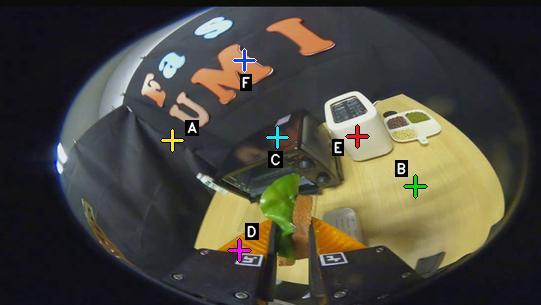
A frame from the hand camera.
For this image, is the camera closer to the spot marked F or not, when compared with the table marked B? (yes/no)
no
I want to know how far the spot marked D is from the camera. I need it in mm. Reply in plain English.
It's 82 millimeters away.
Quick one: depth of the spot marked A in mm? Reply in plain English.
Maybe 1253 millimeters.
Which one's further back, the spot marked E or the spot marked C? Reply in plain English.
The spot marked C is the farther one.
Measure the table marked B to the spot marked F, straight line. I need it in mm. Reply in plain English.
Roughly 874 millimeters in a straight line.
